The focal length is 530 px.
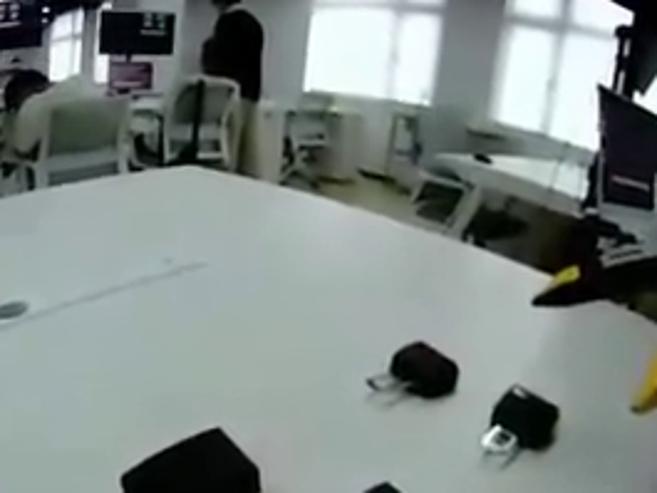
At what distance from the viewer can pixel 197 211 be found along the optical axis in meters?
0.856

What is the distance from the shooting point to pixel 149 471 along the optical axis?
0.852 ft

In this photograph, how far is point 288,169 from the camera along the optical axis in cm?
409.1

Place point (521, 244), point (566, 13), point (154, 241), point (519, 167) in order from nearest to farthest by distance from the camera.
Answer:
point (154, 241) → point (519, 167) → point (521, 244) → point (566, 13)

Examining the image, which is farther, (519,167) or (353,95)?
(353,95)

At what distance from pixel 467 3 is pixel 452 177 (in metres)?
2.593

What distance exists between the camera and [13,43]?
2668mm

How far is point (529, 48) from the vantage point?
3.780 meters

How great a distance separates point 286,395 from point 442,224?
81.62 inches

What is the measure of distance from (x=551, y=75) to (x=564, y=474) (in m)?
4.038

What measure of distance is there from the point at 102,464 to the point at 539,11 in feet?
14.349

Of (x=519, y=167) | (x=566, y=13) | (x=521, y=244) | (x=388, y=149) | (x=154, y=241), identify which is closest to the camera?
(x=154, y=241)

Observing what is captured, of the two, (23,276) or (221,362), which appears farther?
(23,276)

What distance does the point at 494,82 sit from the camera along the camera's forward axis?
13.054 ft

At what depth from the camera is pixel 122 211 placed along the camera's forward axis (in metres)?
0.832

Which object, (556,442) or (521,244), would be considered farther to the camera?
(521,244)

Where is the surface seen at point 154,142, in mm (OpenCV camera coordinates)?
(-925, -601, 2736)

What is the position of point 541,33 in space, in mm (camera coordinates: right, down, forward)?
(1677, -1767, 3701)

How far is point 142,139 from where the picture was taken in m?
2.739

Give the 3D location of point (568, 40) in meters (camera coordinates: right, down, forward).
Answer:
(1.851, -1.688, 3.575)

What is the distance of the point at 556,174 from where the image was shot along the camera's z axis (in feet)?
7.519

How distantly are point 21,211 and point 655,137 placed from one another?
3.957 ft

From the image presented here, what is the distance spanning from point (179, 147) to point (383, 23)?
8.738 ft
